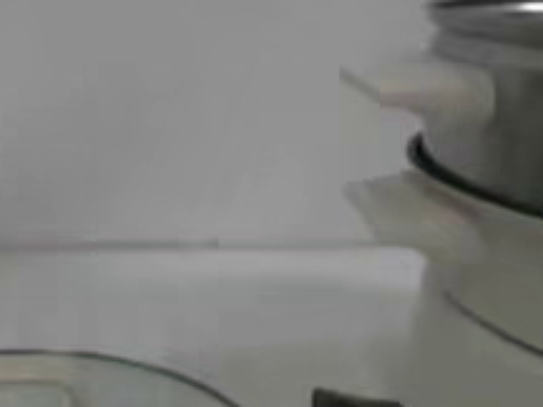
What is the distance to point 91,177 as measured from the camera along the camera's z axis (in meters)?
0.688

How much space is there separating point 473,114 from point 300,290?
1.017ft

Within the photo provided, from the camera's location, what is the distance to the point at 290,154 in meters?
0.711

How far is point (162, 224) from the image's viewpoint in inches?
27.97

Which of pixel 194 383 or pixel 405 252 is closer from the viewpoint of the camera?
pixel 194 383

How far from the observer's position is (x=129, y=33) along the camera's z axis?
2.162 ft

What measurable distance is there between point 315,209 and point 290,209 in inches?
0.84

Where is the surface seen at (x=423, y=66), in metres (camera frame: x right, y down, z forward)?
(0.063, -0.059, 0.374)

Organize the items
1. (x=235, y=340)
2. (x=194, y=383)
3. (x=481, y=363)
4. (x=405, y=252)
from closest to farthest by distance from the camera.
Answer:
(x=481, y=363)
(x=194, y=383)
(x=235, y=340)
(x=405, y=252)

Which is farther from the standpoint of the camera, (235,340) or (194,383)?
(235,340)

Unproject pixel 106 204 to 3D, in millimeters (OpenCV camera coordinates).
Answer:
(-142, 1, 697)

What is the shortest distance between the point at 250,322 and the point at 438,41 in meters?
0.260

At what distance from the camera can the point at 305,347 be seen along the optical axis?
0.547 meters

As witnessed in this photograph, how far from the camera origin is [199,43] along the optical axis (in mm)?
671

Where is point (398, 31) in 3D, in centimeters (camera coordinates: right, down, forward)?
(9.8, -13.8, 69.6)

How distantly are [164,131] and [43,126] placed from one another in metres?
0.101

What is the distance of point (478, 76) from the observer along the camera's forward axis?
35.1 centimetres

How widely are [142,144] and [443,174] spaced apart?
35.6 cm

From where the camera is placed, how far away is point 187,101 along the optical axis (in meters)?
0.683

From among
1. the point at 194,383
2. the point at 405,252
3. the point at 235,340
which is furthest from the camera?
the point at 405,252

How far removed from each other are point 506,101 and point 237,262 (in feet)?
1.230

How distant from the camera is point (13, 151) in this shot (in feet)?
2.200

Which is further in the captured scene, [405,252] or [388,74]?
[405,252]
